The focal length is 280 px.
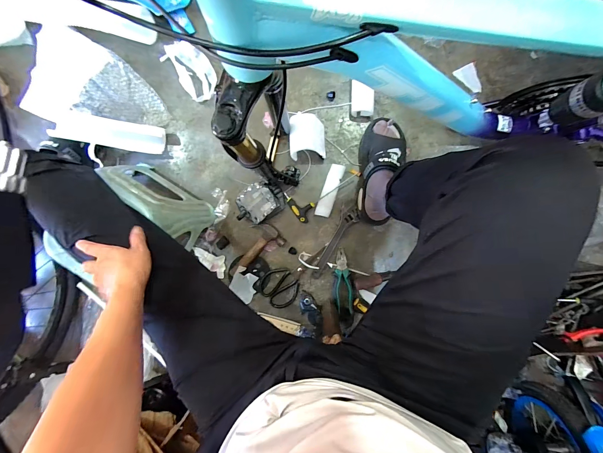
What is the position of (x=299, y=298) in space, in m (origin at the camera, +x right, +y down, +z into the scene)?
(-0.006, 0.207, 0.794)

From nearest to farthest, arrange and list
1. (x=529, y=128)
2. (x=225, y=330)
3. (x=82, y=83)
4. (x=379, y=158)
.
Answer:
(x=225, y=330), (x=529, y=128), (x=379, y=158), (x=82, y=83)

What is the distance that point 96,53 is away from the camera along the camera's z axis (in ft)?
2.443

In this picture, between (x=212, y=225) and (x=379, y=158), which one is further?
(x=212, y=225)

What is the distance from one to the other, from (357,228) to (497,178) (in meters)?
0.490

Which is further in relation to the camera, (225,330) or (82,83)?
(82,83)

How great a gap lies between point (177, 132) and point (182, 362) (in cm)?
62.4

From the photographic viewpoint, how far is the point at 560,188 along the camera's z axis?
261 mm

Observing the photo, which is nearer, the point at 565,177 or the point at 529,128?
the point at 565,177

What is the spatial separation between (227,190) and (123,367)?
53.7 cm

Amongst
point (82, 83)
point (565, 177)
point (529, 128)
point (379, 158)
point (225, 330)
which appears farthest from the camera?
point (82, 83)

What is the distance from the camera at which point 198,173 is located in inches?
31.19

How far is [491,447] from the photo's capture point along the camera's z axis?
66.0cm

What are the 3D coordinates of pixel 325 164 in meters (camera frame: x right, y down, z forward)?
(0.067, -0.173, 0.768)

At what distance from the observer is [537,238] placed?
0.275 meters

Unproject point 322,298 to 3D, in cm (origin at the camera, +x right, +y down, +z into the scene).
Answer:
(6.0, 21.0, 80.1)

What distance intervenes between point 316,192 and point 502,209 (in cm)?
52.2

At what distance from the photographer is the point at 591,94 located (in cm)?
36.8

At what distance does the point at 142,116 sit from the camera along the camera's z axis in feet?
2.552

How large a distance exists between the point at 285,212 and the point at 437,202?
19.13 inches

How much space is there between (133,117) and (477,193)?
860 millimetres

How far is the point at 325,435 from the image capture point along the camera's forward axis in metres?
0.272

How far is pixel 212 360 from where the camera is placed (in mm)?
447
